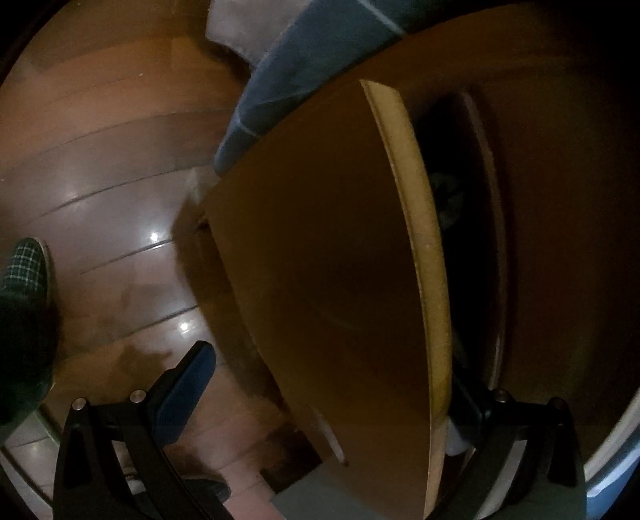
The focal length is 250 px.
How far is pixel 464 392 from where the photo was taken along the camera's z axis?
0.218ft

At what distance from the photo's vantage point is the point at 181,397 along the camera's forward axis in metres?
0.072
